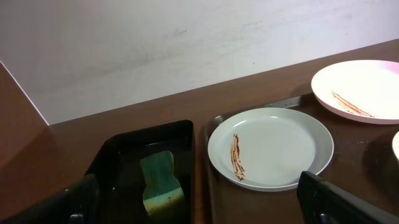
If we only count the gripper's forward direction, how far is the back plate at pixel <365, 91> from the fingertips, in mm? approximately 292 millimetres
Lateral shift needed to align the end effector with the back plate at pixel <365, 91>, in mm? right: 315 millimetres
